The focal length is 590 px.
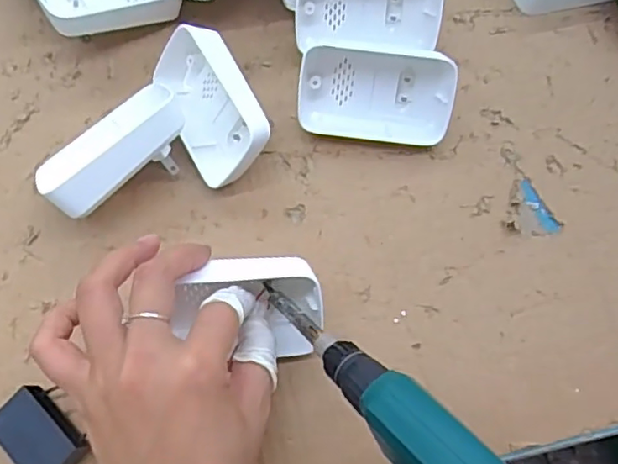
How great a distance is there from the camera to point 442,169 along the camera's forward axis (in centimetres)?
39.1

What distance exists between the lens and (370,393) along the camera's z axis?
0.801 feet

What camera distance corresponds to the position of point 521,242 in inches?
14.60

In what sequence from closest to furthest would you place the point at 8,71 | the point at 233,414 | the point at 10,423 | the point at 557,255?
the point at 233,414, the point at 10,423, the point at 557,255, the point at 8,71

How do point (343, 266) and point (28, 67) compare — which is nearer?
point (343, 266)

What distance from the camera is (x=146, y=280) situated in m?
0.269

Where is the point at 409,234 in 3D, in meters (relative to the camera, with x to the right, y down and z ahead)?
(0.063, 0.001, 0.374)

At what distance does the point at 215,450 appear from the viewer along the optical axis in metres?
0.252

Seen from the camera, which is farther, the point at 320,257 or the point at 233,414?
the point at 320,257

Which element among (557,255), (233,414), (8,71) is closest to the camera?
(233,414)

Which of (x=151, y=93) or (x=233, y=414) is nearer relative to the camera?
(x=233, y=414)

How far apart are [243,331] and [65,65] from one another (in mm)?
244

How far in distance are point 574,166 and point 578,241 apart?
0.176ft

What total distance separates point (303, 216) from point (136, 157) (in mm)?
108

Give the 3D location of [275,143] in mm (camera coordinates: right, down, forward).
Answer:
(-22, -59, 397)

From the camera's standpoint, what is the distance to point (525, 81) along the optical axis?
0.414 metres

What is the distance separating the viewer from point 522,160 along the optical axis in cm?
39.3

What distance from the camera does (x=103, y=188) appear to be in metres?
0.344

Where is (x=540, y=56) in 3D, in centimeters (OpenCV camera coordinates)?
(16.4, -12.4, 42.1)

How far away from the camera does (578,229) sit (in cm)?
37.4

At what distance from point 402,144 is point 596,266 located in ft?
0.467

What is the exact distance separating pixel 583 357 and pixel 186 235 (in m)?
0.248

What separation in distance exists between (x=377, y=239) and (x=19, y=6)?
31.5 cm
